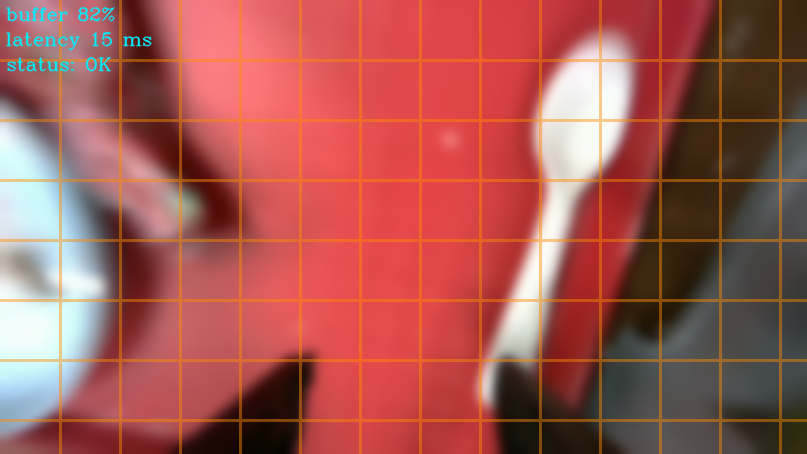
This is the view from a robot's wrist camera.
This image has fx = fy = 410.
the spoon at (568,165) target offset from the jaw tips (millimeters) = right: 67, up: 25, forward: 88
